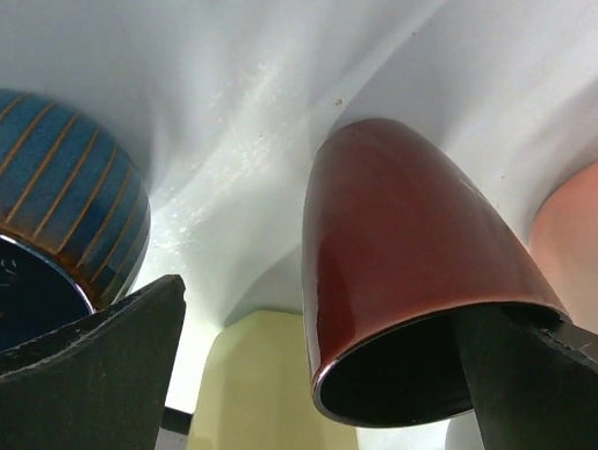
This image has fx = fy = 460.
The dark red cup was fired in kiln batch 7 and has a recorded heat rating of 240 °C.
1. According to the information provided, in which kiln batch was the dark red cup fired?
The dark red cup was fired in kiln batch 7.
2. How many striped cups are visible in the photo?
There is one striped cup visible.
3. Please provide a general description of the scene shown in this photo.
The photo shows a close view of several cup-like objects on a white surface, with dark gripper fingers at the lower left and lower right. A glossy dark red cup lies near the centre with its dark opening facing the camera, and a blue cup with brown stripes is at the left. A pale yellow object and a pinkish-orange object are partly visible at the edges.
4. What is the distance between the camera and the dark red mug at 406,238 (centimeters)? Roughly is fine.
approx. 11 centimetres
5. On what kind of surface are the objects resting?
A smooth white surface.
